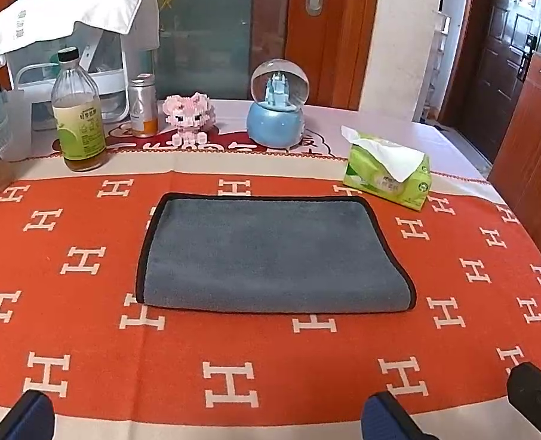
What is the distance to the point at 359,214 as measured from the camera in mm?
494

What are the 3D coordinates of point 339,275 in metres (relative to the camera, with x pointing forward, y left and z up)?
(0.406, -0.078, -0.059)

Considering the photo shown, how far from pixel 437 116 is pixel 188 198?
10.994 ft

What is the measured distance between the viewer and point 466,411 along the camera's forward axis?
30.6 cm

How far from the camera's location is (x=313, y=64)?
2.669 feet

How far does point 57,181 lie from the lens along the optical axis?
51.0cm

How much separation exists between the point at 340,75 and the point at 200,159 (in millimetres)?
448

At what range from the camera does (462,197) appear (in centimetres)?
62.8

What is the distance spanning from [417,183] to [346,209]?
0.13m

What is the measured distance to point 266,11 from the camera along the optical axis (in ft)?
2.45

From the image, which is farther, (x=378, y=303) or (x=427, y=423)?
(x=378, y=303)

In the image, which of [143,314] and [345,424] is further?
[143,314]

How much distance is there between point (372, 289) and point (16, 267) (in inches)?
16.52

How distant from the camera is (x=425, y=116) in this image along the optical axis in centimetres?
315.2

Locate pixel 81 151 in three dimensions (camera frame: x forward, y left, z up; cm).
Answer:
(50.8, 28.3, 11.6)

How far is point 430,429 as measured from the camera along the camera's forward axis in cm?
28.8

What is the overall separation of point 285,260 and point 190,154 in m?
0.28

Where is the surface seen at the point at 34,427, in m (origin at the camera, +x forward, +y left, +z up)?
(0.076, 0.066, -0.057)

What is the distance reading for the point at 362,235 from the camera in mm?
467

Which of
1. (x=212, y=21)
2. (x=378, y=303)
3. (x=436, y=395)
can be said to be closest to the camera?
(x=436, y=395)

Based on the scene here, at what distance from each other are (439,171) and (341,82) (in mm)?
314

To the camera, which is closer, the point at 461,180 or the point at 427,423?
the point at 427,423

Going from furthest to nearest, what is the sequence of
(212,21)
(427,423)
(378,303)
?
1. (212,21)
2. (378,303)
3. (427,423)
